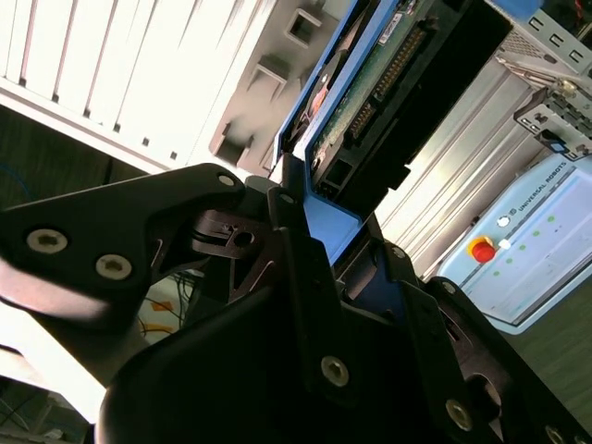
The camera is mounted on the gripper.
Question: The spot at 437,285 vs the spot at 280,53: is the first one farther from the camera?
A. Yes
B. No
Answer: B

Question: is the spot at 100,57 more distant from the lens than the spot at 31,412
A. No
B. Yes
Answer: A

Question: need distance the spot at 31,412 to the spot at 280,53
A. 246.4 cm
B. 133.6 cm
Answer: A

Question: how far the spot at 100,57 from the spot at 437,230
A. 51.6 cm
B. 79.2 cm
C. 121.5 cm
Answer: A

Question: At what distance from the camera does the spot at 406,259 appear?
A. 12.7 cm
B. 6.1 cm
Answer: A

Question: Let me know the depth of the spot at 437,230.
A. 12.0 cm
B. 56.3 cm
C. 26.0 cm
Answer: B

Question: What depth does the camera see the spot at 201,203 at?
A. 9.7 cm
B. 20.1 cm
Answer: A

